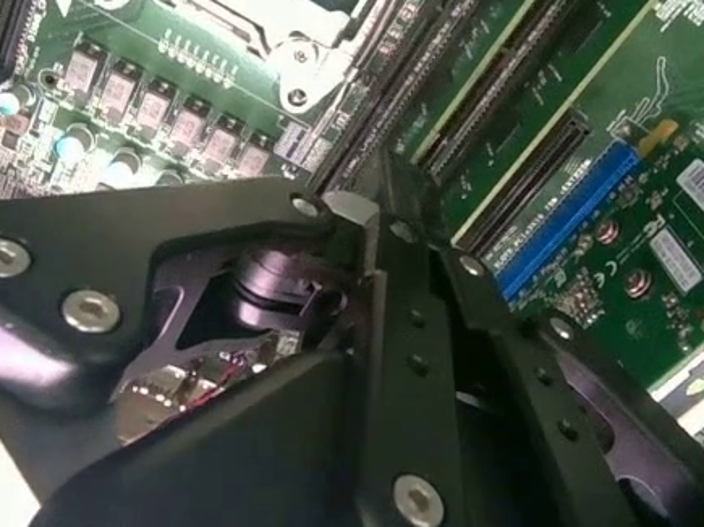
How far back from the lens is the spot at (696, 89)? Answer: It's roughly 17.1 centimetres from the lens.
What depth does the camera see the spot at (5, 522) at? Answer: 6.9 centimetres, roughly.
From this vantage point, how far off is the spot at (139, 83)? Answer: The camera is 17.4 centimetres from the spot at (139, 83).
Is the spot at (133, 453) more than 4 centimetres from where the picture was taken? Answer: Yep
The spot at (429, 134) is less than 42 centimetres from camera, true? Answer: Yep
